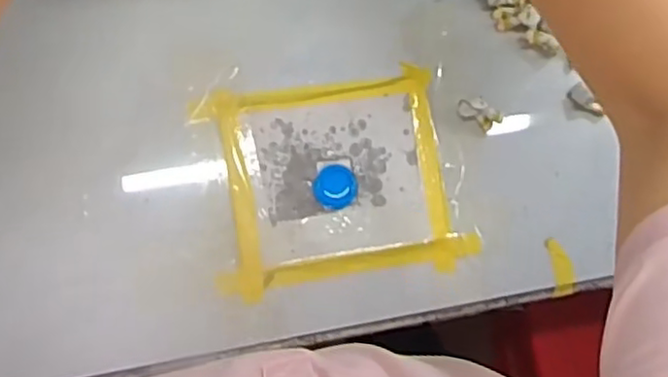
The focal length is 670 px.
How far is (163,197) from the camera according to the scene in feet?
1.50

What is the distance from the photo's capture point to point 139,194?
0.46 meters

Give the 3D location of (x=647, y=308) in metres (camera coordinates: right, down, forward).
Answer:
(0.124, 0.047, 0.267)

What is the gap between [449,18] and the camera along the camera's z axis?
0.50 m

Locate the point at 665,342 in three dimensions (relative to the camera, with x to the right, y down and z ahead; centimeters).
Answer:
(12.4, 5.7, 25.1)

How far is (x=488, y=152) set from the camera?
49.0 centimetres

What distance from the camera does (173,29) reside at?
457mm

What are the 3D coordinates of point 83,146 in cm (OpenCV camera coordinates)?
(-16.8, -2.8, 45.0)

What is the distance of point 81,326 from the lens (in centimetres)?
44.7

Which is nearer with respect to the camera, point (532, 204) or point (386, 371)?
point (386, 371)

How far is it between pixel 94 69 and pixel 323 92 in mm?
155

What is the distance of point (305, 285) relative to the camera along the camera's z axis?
45.8cm

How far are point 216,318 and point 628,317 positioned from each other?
26.9 cm

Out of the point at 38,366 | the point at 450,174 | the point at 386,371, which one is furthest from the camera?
the point at 450,174

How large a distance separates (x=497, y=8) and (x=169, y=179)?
26.7cm

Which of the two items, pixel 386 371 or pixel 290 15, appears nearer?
pixel 386 371

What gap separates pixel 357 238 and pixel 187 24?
18.7 centimetres

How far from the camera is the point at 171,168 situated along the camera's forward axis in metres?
0.46

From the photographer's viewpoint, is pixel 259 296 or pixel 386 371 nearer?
pixel 386 371

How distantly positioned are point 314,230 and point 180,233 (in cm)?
9.1

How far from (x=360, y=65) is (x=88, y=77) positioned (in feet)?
0.61

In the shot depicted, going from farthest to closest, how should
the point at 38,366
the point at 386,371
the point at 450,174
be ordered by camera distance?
the point at 450,174 > the point at 38,366 > the point at 386,371

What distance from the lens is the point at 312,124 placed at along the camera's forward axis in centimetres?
47.0
